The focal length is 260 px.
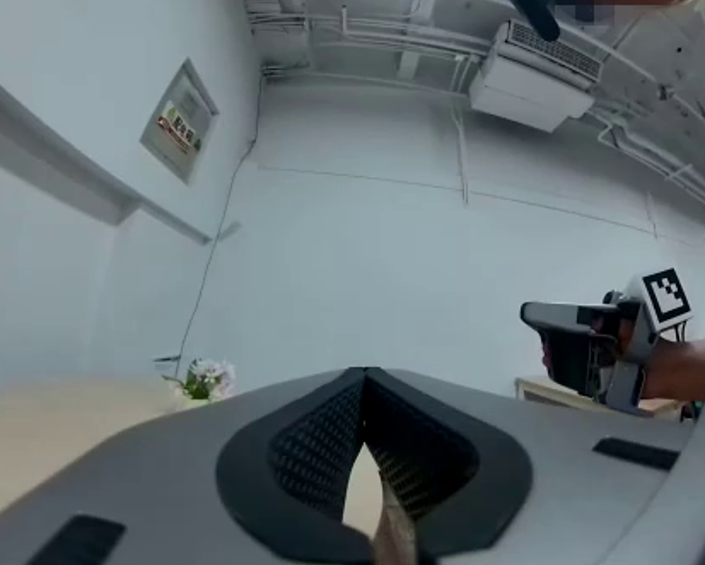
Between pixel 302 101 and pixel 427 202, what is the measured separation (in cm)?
147.0

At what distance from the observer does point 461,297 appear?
1825 millimetres

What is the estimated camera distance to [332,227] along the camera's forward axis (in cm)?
185.6

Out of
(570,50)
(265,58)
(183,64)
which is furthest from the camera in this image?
(265,58)

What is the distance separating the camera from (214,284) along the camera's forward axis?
177.3 centimetres

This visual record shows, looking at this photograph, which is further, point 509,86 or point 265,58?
point 265,58

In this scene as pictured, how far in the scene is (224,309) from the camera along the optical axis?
1755 millimetres

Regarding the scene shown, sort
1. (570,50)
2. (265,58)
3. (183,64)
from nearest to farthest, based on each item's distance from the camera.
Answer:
(183,64) → (570,50) → (265,58)

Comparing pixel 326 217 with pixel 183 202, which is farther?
pixel 326 217

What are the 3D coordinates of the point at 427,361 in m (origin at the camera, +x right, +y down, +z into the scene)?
(0.517, 0.558, 1.767)

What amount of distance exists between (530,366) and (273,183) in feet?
8.12

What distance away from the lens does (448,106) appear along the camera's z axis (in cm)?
201.0

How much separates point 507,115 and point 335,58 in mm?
1716

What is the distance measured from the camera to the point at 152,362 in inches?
51.05

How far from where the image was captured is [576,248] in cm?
190.7

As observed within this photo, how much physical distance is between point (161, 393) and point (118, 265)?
0.66 m

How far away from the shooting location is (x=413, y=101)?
6.576ft

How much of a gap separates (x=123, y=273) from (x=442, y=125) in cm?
258.3

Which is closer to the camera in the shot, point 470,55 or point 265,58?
point 470,55

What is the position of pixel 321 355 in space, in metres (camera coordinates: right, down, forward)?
(-0.207, 0.500, 1.751)

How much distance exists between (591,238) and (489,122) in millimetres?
1527

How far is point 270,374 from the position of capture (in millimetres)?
1723

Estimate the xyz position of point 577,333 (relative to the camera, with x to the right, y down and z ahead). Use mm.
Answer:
(236, 64, 224)
